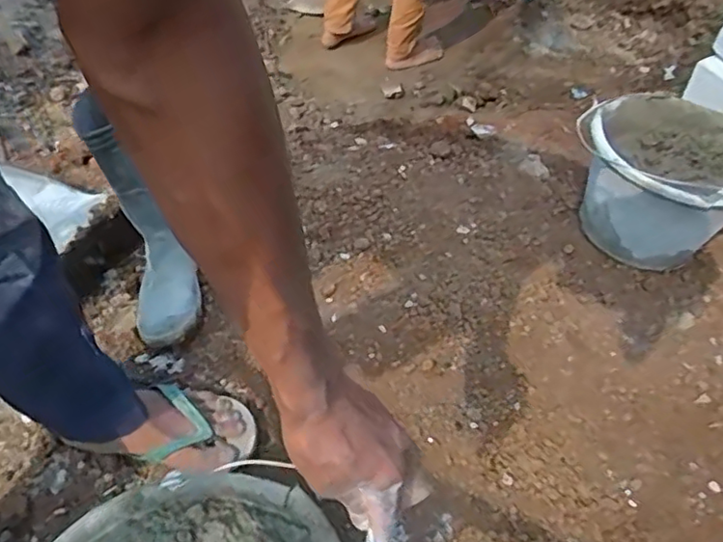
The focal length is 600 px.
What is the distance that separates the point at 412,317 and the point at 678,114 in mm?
571

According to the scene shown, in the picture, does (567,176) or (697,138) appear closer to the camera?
(697,138)

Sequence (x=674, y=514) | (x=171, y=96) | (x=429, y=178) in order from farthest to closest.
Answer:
(x=429, y=178) → (x=674, y=514) → (x=171, y=96)

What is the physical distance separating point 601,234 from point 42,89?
1.480 metres

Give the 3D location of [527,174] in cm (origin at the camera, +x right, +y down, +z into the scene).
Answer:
(34.7, -20.3, 125.2)

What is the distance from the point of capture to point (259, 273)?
331mm

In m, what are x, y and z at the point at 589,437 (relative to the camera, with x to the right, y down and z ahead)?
(0.332, 0.243, 0.874)

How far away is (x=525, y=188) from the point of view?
1224 mm

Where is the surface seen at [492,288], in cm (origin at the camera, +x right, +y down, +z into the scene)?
(22.2, 3.0, 101.4)

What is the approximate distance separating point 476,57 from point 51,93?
1.403 meters

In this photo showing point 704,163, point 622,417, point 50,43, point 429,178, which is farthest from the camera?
point 50,43

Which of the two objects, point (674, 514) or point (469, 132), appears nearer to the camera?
point (674, 514)

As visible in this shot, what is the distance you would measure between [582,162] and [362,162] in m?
0.472

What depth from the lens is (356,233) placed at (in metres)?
1.082

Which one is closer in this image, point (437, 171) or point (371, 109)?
point (437, 171)

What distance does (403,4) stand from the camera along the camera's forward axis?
1916 mm

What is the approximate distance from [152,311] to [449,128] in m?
0.815

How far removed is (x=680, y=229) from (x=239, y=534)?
741 millimetres

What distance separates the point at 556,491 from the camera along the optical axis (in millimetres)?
815

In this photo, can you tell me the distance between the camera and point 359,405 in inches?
16.59

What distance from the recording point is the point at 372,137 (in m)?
1.337

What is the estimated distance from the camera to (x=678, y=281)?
3.467 feet

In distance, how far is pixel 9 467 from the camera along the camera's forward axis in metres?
0.813
